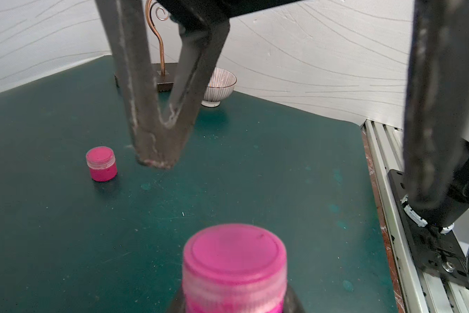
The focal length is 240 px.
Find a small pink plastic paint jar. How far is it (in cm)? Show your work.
Pixel: (233, 255)
Edges: (185, 302), (283, 302)
Span in the image = 283 - 185 = 98 px
Actual span ≈ 2.9 cm
Distance = focal length · actual span / span in the image = 240 · 2.9 / 98 = 7.1 cm
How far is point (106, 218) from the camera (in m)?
0.285
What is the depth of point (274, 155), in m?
0.437
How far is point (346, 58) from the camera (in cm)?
56.1
